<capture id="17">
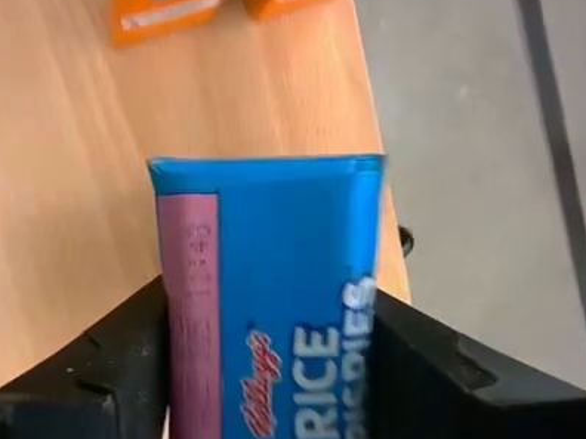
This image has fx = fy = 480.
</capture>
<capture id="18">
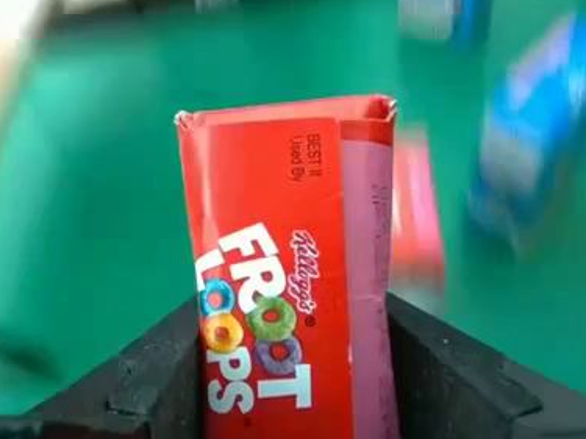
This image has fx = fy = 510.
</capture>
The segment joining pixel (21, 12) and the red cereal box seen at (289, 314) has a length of 40.0 centimeters.
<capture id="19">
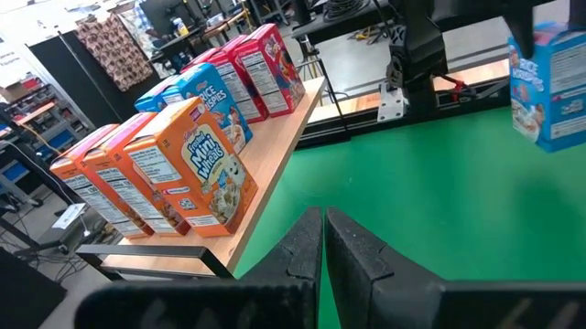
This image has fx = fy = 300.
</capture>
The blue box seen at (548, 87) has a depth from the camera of 29.5 centimeters.
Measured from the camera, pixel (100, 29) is 469.9 centimeters away.
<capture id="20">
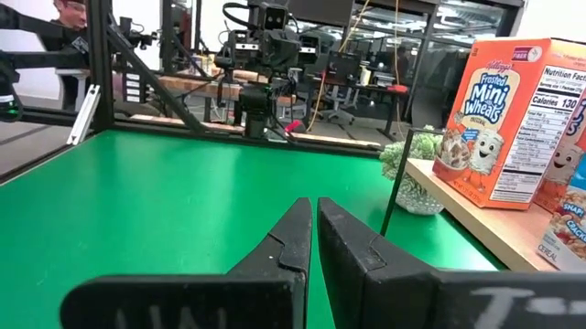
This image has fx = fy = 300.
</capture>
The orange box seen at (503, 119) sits 21.8 centimeters from the camera.
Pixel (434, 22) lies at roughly 435.0 centimeters from the camera.
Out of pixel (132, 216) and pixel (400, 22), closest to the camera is pixel (132, 216).
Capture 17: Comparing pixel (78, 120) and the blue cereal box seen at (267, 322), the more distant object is pixel (78, 120).
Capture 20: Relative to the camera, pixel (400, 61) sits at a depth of 453.2 centimeters.
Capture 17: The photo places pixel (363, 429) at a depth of 8.6 centimeters.
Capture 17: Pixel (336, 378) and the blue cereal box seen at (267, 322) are 1.6 centimeters apart.
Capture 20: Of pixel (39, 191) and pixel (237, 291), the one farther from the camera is pixel (39, 191).
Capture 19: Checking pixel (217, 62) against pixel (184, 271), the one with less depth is pixel (184, 271).
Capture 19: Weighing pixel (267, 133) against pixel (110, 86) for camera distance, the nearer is pixel (267, 133).
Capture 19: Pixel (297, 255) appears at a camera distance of 6.8 centimeters.
